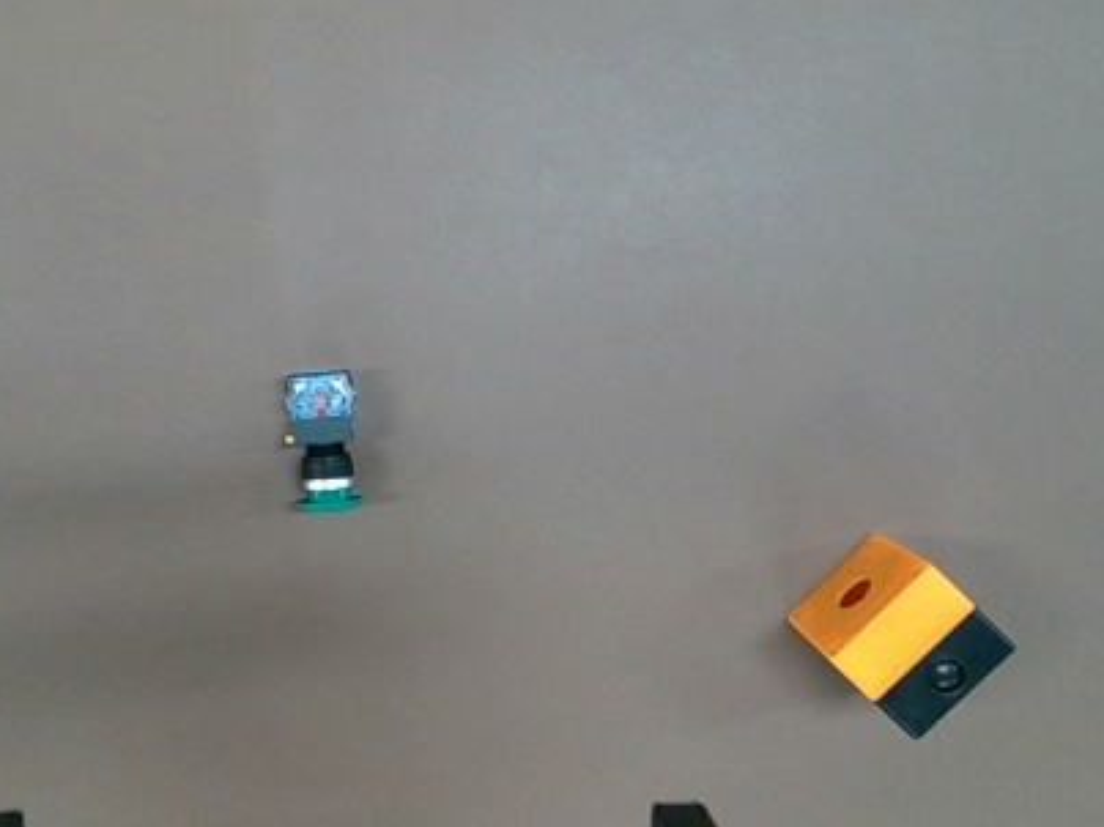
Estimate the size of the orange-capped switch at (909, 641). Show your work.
Physical size ≈ 9.0 cm
Endpoints: (838, 570), (962, 694)
Apparent size = √((962 − 838)² + (694 − 570)²) = 175 px
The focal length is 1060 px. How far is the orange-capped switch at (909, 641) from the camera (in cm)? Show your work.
Depth = focal length × physical size / apparent size = 1060 × 9.0 / 175 = 54.5 cm
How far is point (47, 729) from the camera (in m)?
0.652
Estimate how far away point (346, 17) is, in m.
0.582
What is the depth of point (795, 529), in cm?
61.5
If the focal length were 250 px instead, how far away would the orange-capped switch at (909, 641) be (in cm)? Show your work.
Depth = focal length × physical size / apparent size = 250 × 9.0 / 175 = 12.9 cm
